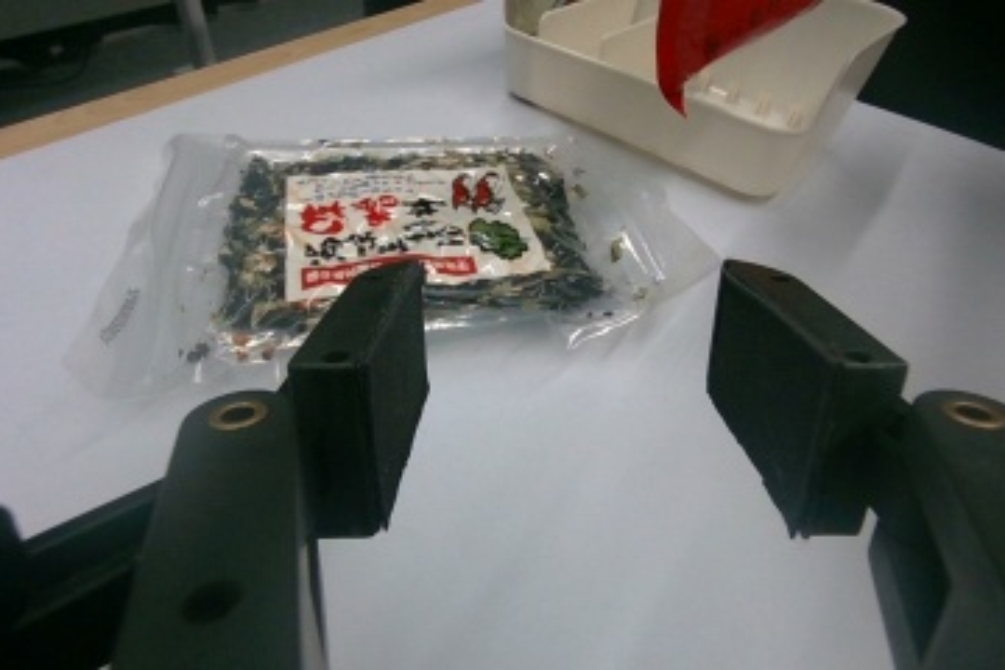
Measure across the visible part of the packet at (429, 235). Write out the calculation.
Physical size ≈ 28.8 cm
Opposite edges: (114, 269), (667, 211)
Size in the image = √((667 - 114)² + (269 - 211)²) = 556 px
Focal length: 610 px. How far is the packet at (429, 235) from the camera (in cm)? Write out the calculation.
Distance from the camera = focal length · physical size / size in the image = 610 · 28.8 / 556 = 31.6 cm
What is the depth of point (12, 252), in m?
0.280
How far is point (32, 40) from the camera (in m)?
1.606
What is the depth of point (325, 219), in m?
0.295
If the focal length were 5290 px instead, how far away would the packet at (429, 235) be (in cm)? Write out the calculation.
Distance from the camera = focal length · physical size / size in the image = 5290 · 28.8 / 556 = 274.0 cm
